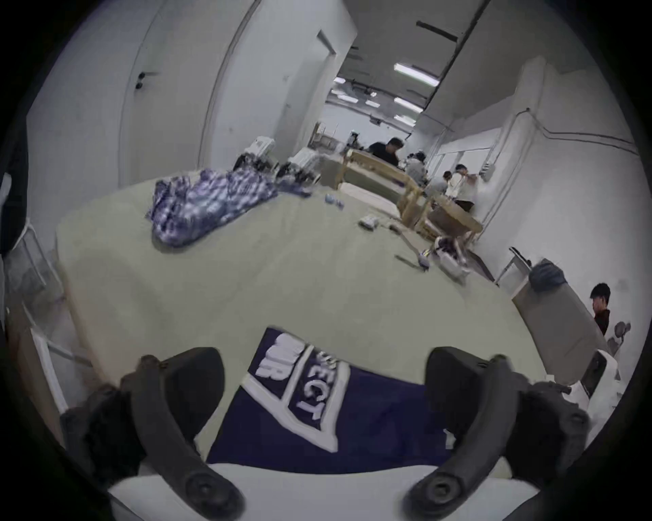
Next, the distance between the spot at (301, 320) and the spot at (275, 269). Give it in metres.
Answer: 0.125 m
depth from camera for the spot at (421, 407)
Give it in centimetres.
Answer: 23.4 cm
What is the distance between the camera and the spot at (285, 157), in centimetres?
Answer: 302.3 cm
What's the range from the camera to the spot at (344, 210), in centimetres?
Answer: 81.2 cm
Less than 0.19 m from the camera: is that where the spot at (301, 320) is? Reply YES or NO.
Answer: NO
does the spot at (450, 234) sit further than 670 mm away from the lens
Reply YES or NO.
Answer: YES
